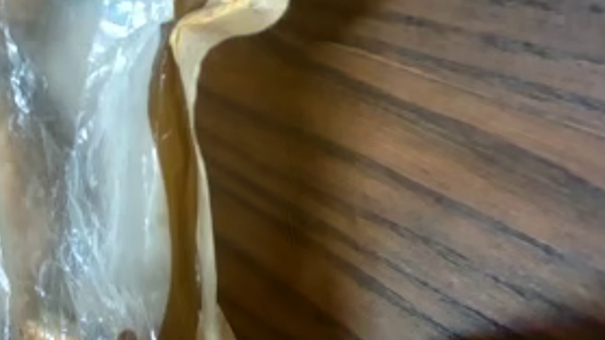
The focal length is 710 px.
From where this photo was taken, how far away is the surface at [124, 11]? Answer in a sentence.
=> The distance between the lens and the surface at [124, 11] is 8.2 centimeters.
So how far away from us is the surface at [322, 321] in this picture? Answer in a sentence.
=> The surface at [322, 321] has a depth from the camera of 10.7 centimeters.
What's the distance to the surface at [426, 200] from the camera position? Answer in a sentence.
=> The camera's distance to the surface at [426, 200] comes out to 9.2 centimeters.
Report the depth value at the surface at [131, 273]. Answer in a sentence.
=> In this image, the depth of the surface at [131, 273] is roughly 9.2 centimeters.
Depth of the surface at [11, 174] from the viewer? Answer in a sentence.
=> The surface at [11, 174] lies at roughly 9.6 centimeters from the camera.
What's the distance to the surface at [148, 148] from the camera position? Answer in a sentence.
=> The depth of the surface at [148, 148] is 8.5 centimeters.
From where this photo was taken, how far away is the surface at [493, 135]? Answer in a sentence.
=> From where the picture was taken, the surface at [493, 135] is about 8.5 centimeters away.
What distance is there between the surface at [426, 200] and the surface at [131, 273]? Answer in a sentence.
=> The surface at [426, 200] and the surface at [131, 273] sit about 3.9 centimeters from each other.
